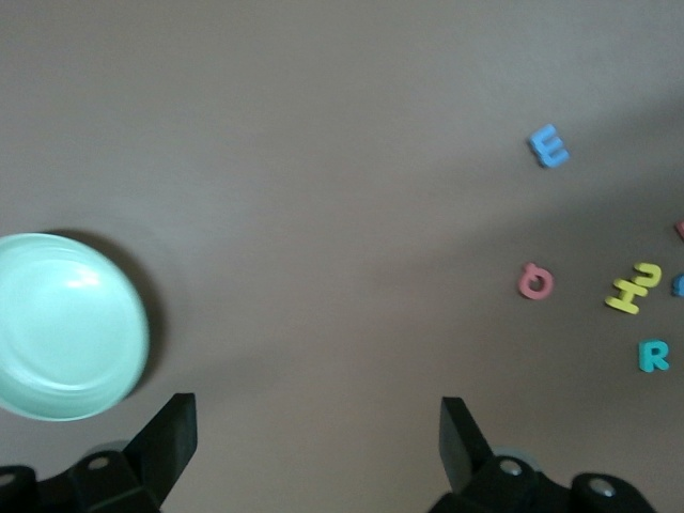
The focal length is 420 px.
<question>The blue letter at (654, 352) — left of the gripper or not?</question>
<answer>no</answer>
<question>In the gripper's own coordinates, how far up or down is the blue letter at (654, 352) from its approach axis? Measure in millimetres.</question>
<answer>down by 61mm</answer>
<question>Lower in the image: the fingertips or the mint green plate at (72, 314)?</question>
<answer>the fingertips</answer>
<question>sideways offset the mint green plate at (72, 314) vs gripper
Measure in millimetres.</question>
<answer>left by 279mm</answer>
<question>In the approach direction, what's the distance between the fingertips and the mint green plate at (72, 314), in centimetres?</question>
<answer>26.9cm</answer>
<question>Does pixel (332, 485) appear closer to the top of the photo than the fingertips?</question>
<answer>no</answer>
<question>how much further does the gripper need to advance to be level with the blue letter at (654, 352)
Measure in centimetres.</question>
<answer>27.8cm</answer>
